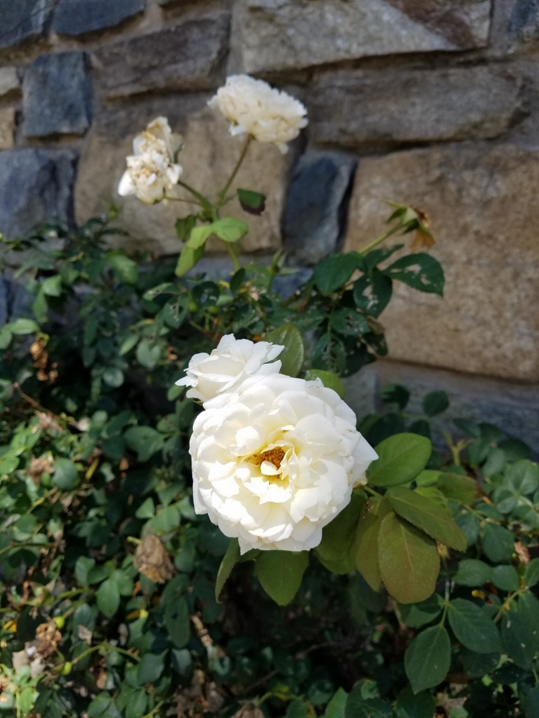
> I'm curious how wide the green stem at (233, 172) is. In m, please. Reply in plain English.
It's about 0.004 m across.
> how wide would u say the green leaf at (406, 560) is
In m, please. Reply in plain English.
Maybe 0.035 m.
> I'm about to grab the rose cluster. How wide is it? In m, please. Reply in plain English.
Somewhere near 0.095 m.
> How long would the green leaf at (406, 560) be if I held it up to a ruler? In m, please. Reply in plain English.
0.055 m.
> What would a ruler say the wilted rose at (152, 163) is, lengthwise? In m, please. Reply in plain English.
Looks like 0.070 m.
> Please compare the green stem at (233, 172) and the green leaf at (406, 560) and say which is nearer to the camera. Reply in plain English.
The green leaf, I think.
